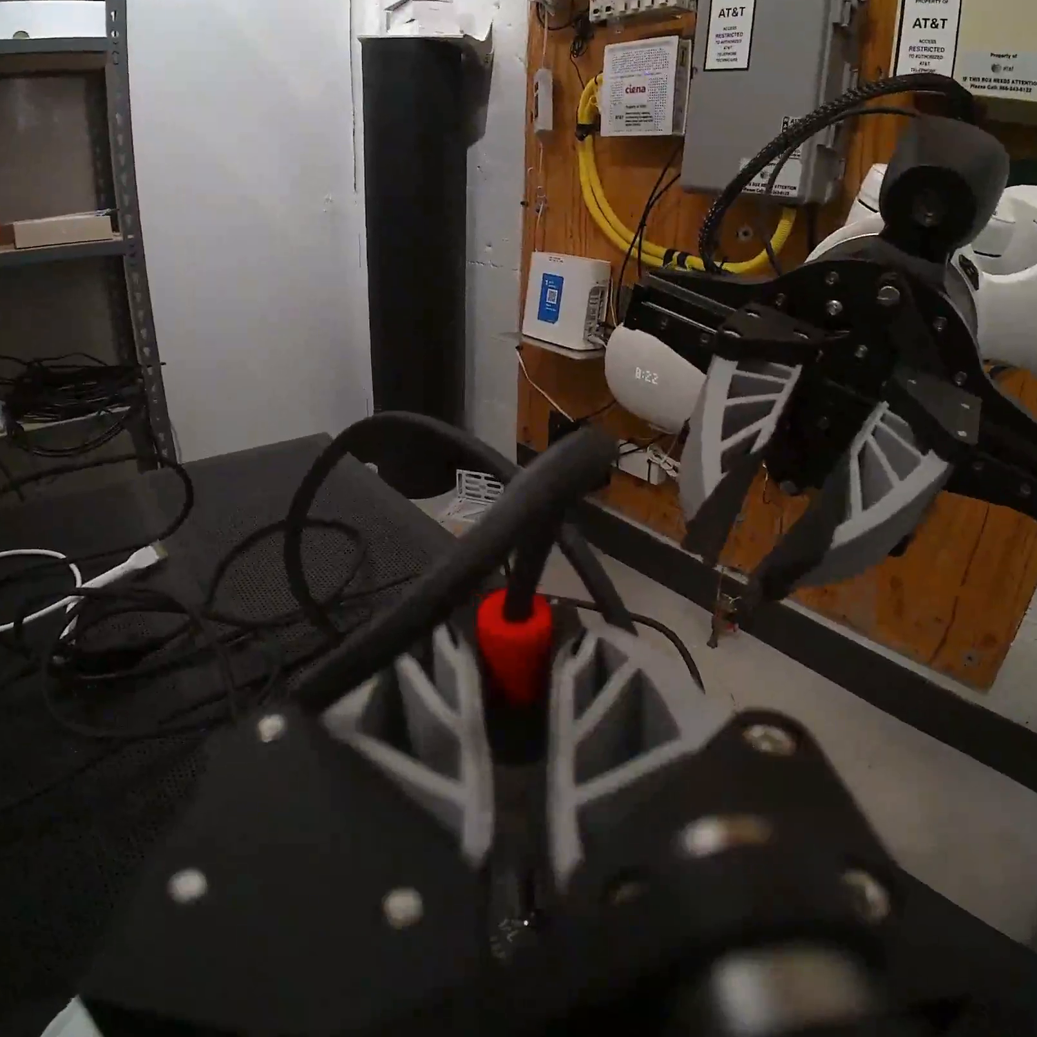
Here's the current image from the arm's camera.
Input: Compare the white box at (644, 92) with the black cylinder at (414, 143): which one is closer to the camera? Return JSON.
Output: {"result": "white box"}
